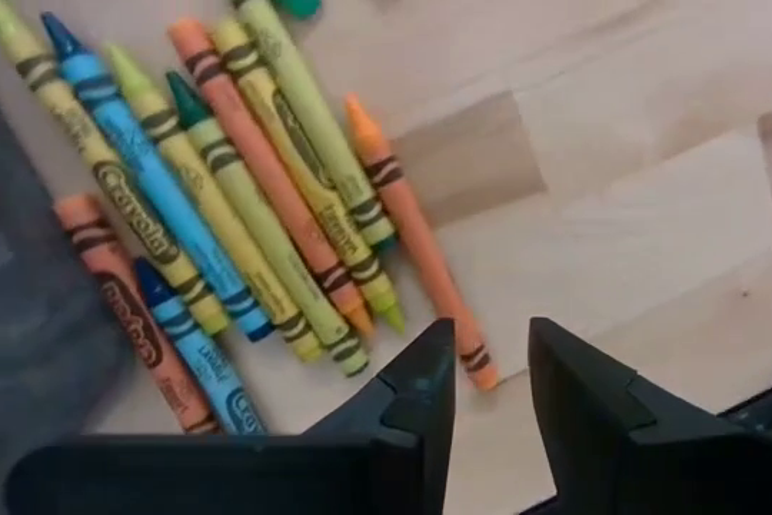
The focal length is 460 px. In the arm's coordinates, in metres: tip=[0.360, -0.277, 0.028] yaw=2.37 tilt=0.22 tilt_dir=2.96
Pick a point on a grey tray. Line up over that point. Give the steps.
Grey tray: pixel (36, 302)
Going straight down, the gripper lands at: (466, 299)
Offset right in the picture ≈ -0.117 m
Offset up in the picture ≈ 0.006 m
Picture right, in the arm's axes = (cos(yaw), sin(yaw)) = (cos(2.37), sin(2.37)) = (-0.717, 0.697)
Picture up, in the arm's axes = (-sin(yaw), cos(yaw)) = (-0.697, -0.717)
Move = offset right * picture right + offset up * picture up = -0.117 * (-0.717, 0.697) + 0.006 * (-0.697, -0.717) = (0.080, -0.086) m
New position = tip + move = (0.360, -0.277) + (0.080, -0.086) = (0.440, -0.363) m
Length of the move = sqrt(0.080^2 + (-0.086)^2) = 0.117 m
Lined up before the move (within 0.02 m)? 0.117 >= 0.02, so no
